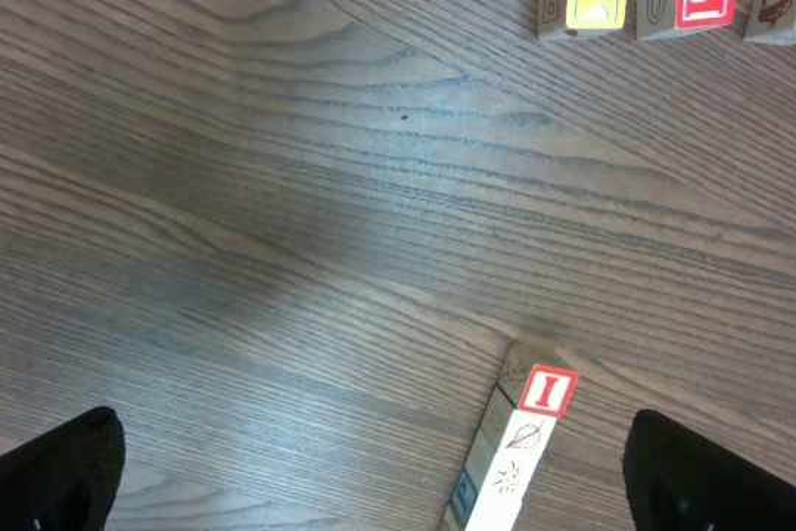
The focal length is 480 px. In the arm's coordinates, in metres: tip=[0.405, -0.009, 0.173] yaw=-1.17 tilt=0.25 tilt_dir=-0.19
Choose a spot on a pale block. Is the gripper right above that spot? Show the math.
Pale block: pixel (563, 27)
Going straight down, the gripper lands at: (319, 248)
Offset right in the picture ≈ 0.115 m
Offset up in the picture ≈ 0.112 m
Picture right, in the arm's axes = (cos(yaw), sin(yaw)) = (cos(-1.17), sin(-1.17)) = (0.390, -0.921)
Picture up, in the arm's axes = (-sin(yaw), cos(yaw)) = (0.921, 0.390)
Move = offset right · picture right + offset up · picture up = 0.115 · (0.390, -0.921) + 0.112 · (0.921, 0.390) = (0.148, -0.062) m
New position = tip + move = (0.405, -0.009) + (0.148, -0.062) = (0.553, -0.071) m
Length of the move = √(0.148² + (-0.062)²) = 0.160 m
Lined up (within 0.02 m)? 0.160 ≥ 0.02, so no
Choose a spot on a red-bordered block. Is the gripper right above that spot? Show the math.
Red-bordered block: pixel (550, 385)
Going straight down, the gripper lands at: (319, 248)
Offset right in the picture ≈ 0.130 m
Offset up in the picture ≈ -0.077 m
Picture right, in the arm's axes = (cos(yaw), sin(yaw)) = (cos(-1.17), sin(-1.17)) = (0.390, -0.921)
Picture up, in the arm's axes = (-sin(yaw), cos(yaw)) = (0.921, 0.390)
Move = offset right · picture right + offset up · picture up = 0.130 · (0.390, -0.921) + (-0.077) · (0.921, 0.390) = (-0.020, -0.150) m
New position = tip + move = (0.405, -0.009) + (-0.020, -0.150) = (0.385, -0.159) m
Length of the move = √((-0.020)² + (-0.150)²) = 0.151 m
Lined up (within 0.02 m)? 0.151 ≥ 0.02, so no
